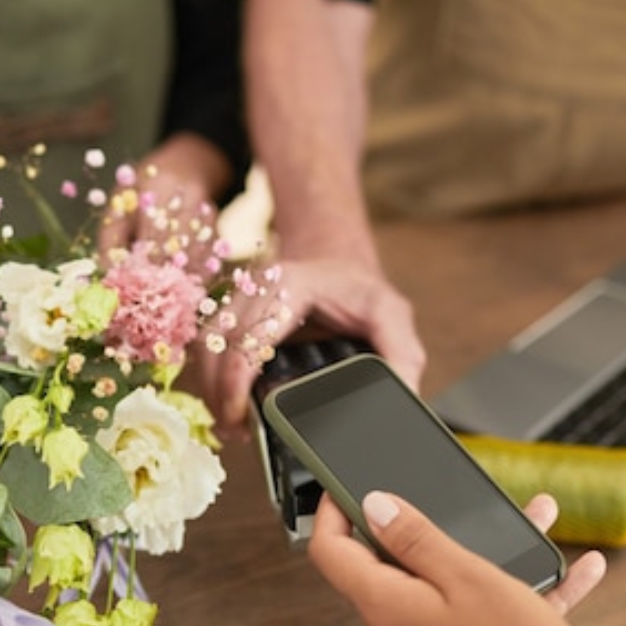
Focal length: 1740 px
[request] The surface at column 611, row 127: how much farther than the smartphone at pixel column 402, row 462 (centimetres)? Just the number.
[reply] 45.8
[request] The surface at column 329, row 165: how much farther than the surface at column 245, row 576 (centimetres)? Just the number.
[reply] 19.1
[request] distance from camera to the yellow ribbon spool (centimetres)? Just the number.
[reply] 86.0
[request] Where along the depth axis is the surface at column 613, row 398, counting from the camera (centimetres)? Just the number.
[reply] 97.8
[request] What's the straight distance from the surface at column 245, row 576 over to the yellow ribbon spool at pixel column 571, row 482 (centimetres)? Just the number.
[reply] 16.8
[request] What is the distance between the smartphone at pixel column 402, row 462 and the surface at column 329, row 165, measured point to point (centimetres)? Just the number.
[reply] 32.2
